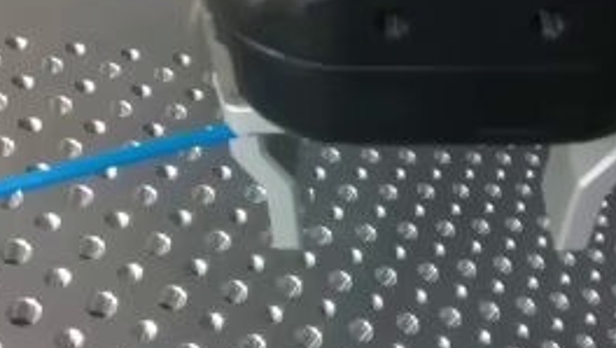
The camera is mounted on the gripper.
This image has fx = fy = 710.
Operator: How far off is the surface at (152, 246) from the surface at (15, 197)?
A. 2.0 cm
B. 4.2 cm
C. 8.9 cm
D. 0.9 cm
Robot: B
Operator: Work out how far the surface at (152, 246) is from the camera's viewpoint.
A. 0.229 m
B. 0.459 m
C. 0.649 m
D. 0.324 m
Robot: A
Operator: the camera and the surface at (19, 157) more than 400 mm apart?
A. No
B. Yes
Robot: A
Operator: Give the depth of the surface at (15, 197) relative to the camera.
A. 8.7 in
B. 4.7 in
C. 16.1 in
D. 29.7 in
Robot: A
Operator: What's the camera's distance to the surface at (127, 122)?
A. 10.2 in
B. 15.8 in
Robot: A
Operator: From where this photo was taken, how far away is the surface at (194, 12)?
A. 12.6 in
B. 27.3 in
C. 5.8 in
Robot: A
